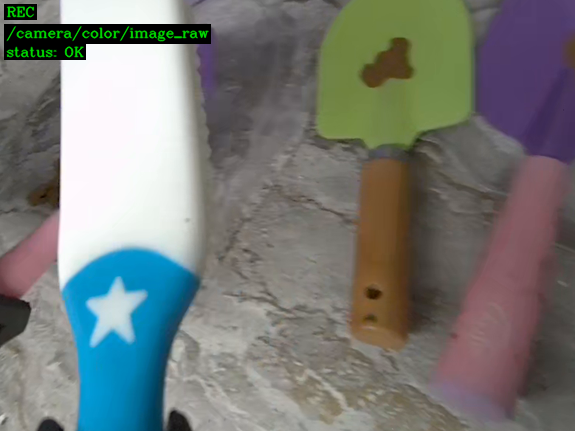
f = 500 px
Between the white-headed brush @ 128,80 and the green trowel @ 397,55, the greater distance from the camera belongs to the green trowel.
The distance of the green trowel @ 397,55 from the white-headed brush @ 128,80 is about 22 cm.
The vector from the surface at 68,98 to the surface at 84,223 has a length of 3 cm.
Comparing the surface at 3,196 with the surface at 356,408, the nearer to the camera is the surface at 356,408.
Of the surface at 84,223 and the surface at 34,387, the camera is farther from the surface at 34,387.
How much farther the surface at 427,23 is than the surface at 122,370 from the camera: 21 cm.
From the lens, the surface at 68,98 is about 11 cm away.
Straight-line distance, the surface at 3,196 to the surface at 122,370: 36 cm.
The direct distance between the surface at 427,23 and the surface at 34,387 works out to 32 cm.
